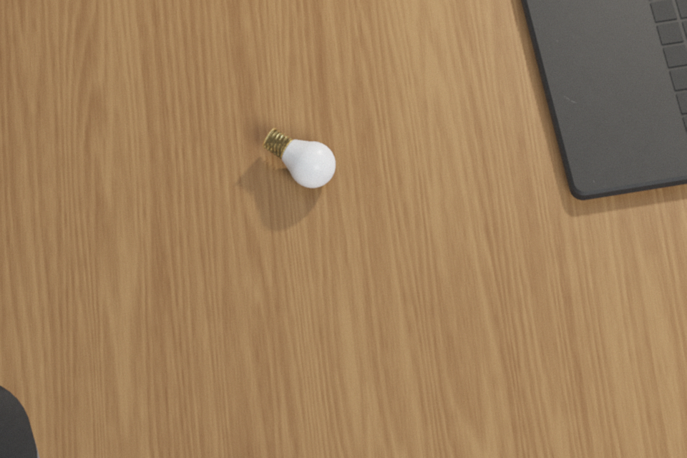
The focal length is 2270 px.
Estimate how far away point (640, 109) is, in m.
1.607
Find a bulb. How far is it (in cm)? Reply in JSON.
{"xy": [302, 158], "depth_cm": 156.2}
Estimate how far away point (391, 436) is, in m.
1.510
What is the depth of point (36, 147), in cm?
159.4
